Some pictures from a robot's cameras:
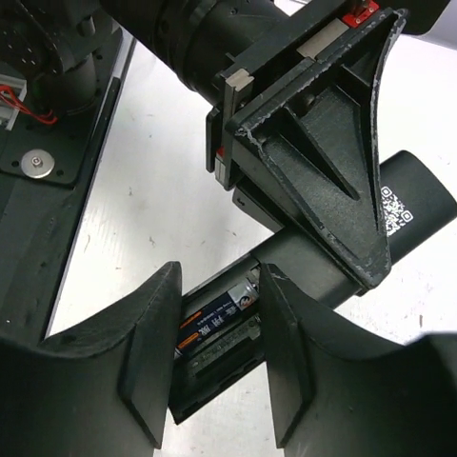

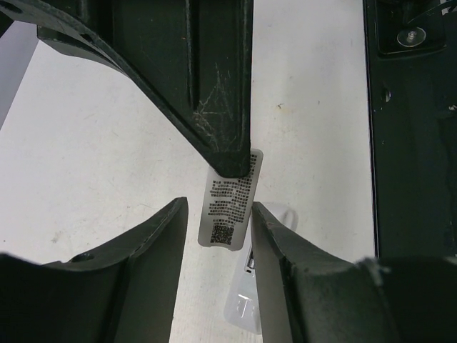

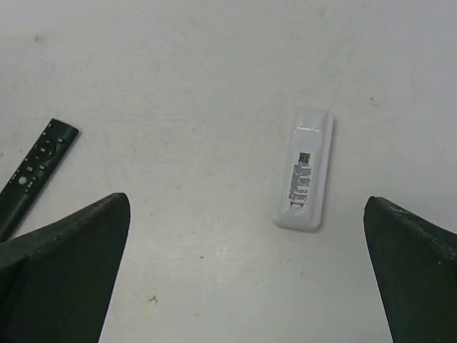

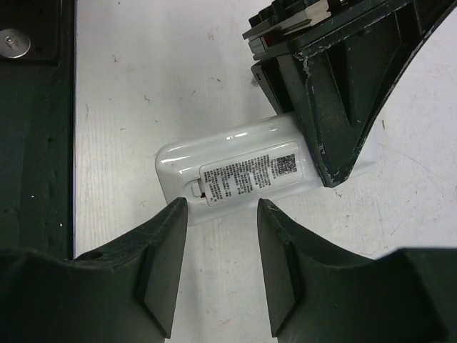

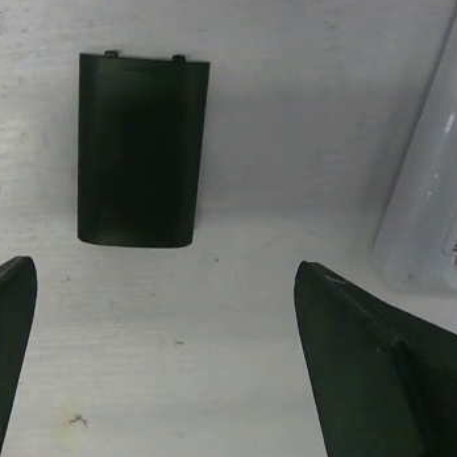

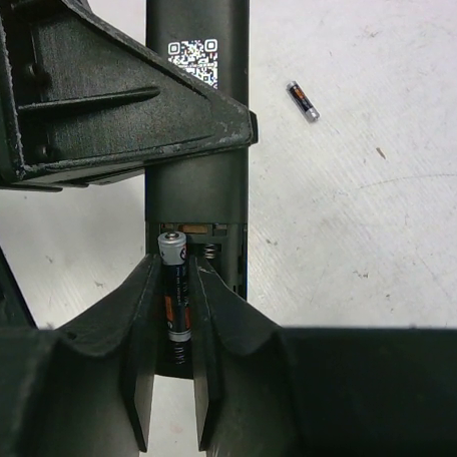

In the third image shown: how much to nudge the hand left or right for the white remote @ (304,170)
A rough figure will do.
Something like 5 centimeters right.
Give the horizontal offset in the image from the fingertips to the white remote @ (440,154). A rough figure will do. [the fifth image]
8 centimeters right.
